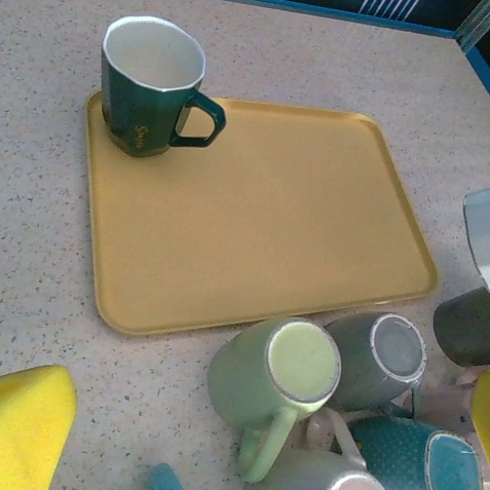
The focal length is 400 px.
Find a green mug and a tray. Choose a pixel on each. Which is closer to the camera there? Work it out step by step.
Green mug: at (153, 64), depth: about 35.2 cm
Tray: at (285, 218), depth: about 44.3 cm
Depths: 35.2 < 44.3
Closer: green mug
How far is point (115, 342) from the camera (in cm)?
32.7
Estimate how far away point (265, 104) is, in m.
0.499
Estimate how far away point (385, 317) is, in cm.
31.1
